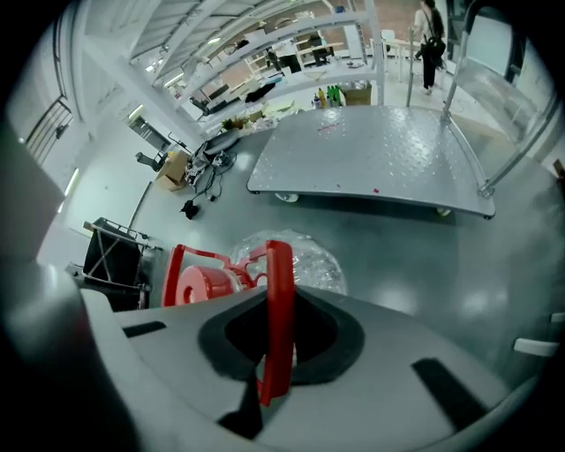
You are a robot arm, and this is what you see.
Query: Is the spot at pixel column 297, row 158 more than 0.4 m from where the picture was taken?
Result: yes
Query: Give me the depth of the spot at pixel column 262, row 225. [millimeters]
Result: 730 mm
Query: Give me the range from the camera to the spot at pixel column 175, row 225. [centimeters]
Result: 120.8 cm
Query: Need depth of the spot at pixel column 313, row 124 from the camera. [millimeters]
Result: 630 mm
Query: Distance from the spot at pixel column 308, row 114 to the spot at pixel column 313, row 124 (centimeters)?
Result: 16.3 cm
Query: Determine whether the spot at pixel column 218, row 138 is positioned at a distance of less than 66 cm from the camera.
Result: no
